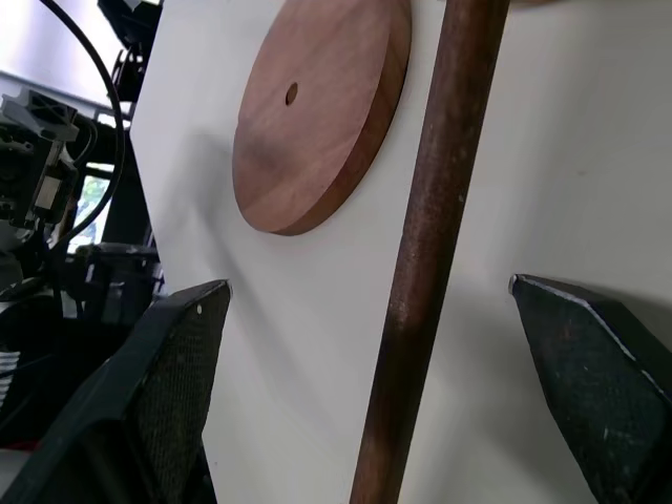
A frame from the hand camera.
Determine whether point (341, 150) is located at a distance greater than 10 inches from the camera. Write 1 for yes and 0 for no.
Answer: 0
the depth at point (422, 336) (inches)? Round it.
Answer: about 3 inches
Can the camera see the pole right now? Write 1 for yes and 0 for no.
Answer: 1
